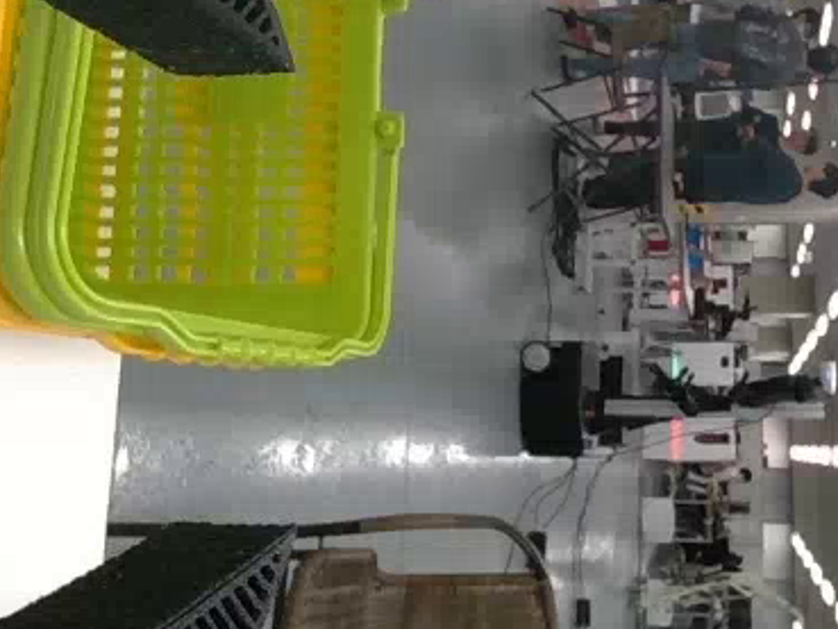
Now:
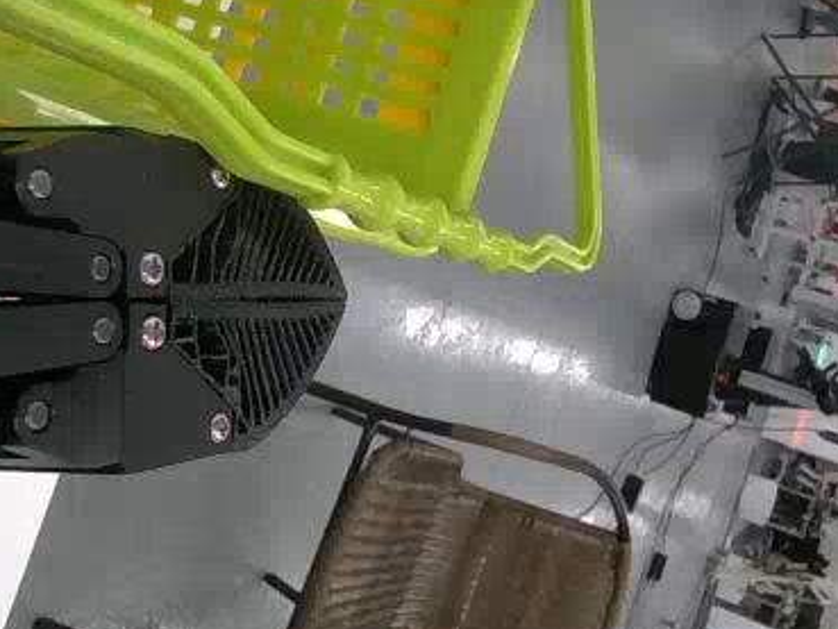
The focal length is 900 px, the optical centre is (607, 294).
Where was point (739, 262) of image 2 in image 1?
[572, 303]
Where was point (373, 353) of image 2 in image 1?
[257, 488]
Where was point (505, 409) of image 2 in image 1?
[396, 504]
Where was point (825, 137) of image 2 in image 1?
[616, 167]
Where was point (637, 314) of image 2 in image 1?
[492, 379]
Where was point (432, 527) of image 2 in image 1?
[366, 625]
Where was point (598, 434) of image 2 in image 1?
[490, 502]
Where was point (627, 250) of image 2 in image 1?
[467, 324]
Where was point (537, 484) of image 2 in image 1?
[446, 567]
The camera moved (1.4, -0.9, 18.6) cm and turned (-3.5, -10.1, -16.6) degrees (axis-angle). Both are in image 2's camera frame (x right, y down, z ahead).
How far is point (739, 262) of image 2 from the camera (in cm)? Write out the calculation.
Match in image 1: (572, 303)
Lens distortion: small
With the camera's turn undone = (572, 303) rotated by (3.5, 10.1, 16.6) degrees = (736, 261)
Disparity in x = 736 − 739 = -3 px, too small to triangulate
Depth by eye ≈ 570.0 cm
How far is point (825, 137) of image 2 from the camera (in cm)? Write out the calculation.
Match in image 1: (616, 167)
Lens distortion: small
With the camera's turn undone = (616, 167) rotated by (3.5, 10.1, 16.6) degrees = (821, 139)
Disparity in x = 821 − 825 = -4 px, too small to triangulate
Depth by eye ≈ 557.0 cm
